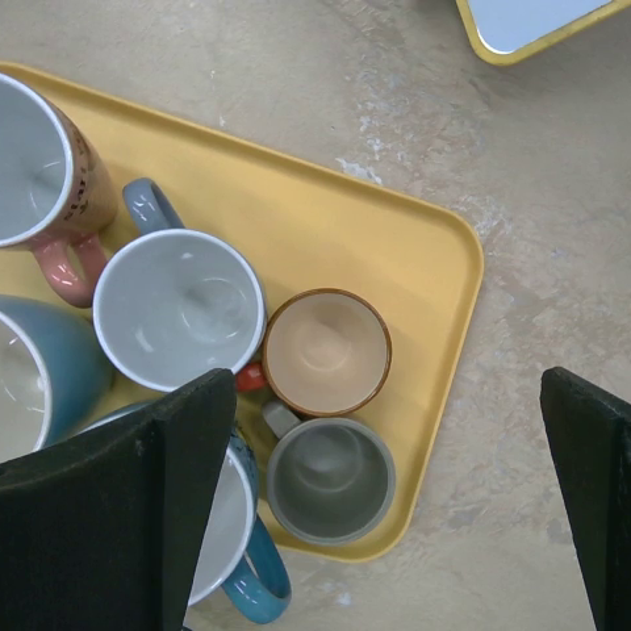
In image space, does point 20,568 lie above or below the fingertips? below
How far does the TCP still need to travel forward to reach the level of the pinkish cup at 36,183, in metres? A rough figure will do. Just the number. 0.14
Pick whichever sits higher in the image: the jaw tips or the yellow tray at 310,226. the yellow tray at 310,226
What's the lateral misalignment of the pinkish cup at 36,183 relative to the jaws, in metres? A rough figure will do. left by 0.19
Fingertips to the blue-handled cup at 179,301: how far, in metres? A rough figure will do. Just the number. 0.15
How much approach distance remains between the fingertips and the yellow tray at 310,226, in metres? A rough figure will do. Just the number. 0.16
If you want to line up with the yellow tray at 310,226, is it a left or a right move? left
